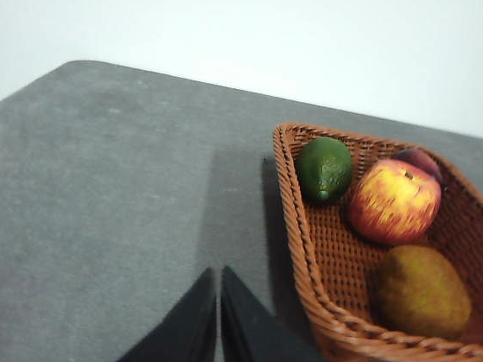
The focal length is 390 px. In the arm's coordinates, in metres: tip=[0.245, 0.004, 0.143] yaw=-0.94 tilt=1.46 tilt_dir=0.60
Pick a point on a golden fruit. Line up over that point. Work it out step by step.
Golden fruit: pixel (421, 292)
Going straight down, the gripper lands: below the image
Error right in the image ≈ 0.142 m
Error up in the image ≈ 0.094 m
Image right, in the arm's axes = (cos(yaw), sin(yaw)) = (cos(-0.94), sin(-0.94)) = (0.590, -0.808)
Image up, in the arm's axes = (-sin(yaw), cos(yaw)) = (0.808, 0.590)
Move = error right × image right + error up × image up = 0.142 × (0.590, -0.808) + 0.094 × (0.808, 0.590) = (0.160, -0.059) m
Target = tip + move = (0.245, 0.004) + (0.160, -0.059) = (0.405, -0.055) m
Distance to move = √(0.160² + (-0.059)²) = 0.171 m
Lined up before the move (within 0.02 m)? 0.171 ≥ 0.02, so no
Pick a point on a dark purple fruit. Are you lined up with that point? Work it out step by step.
Dark purple fruit: pixel (419, 160)
Going straight down, the gripper lands: below the image
Error right in the image ≈ 0.209 m
Error up in the image ≈ 0.261 m
Image right, in the arm's axes = (cos(yaw), sin(yaw)) = (cos(-0.94), sin(-0.94)) = (0.590, -0.808)
Image up, in the arm's axes = (-sin(yaw), cos(yaw)) = (0.808, 0.590)
Move = error right × image right + error up × image up = 0.209 × (0.590, -0.808) + 0.261 × (0.808, 0.590) = (0.334, -0.015) m
Target = tip + move = (0.245, 0.004) + (0.334, -0.015) = (0.579, -0.011) m
Distance to move = √(0.334² + (-0.015)²) = 0.334 m
Lined up (within 0.02 m)? 0.334 ≥ 0.02, so no
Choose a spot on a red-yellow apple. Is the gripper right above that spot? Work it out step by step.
Red-yellow apple: pixel (394, 200)
Going straight down, the gripper lands: below the image
Error right in the image ≈ 0.155 m
Error up in the image ≈ 0.183 m
Image right, in the arm's axes = (cos(yaw), sin(yaw)) = (cos(-0.94), sin(-0.94)) = (0.590, -0.808)
Image up, in the arm's axes = (-sin(yaw), cos(yaw)) = (0.808, 0.590)
Move = error right × image right + error up × image up = 0.155 × (0.590, -0.808) + 0.183 × (0.808, 0.590) = (0.239, -0.017) m
Target = tip + move = (0.245, 0.004) + (0.239, -0.017) = (0.484, -0.013) m
Distance to move = √(0.239² + (-0.017)²) = 0.240 m
Lined up (within 0.02 m)? 0.240 ≥ 0.02, so no
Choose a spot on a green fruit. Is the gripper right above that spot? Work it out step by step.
Green fruit: pixel (324, 168)
Going straight down, the gripper lands: below the image
Error right in the image ≈ 0.112 m
Error up in the image ≈ 0.240 m
Image right, in the arm's axes = (cos(yaw), sin(yaw)) = (cos(-0.94), sin(-0.94)) = (0.590, -0.808)
Image up, in the arm's axes = (-sin(yaw), cos(yaw)) = (0.808, 0.590)
Move = error right × image right + error up × image up = 0.112 × (0.590, -0.808) + 0.240 × (0.808, 0.590) = (0.260, 0.051) m
Target = tip + move = (0.245, 0.004) + (0.260, 0.051) = (0.505, 0.055) m
Distance to move = √(0.260² + 0.051²) = 0.265 m
Lined up (within 0.02 m)? 0.265 ≥ 0.02, so no
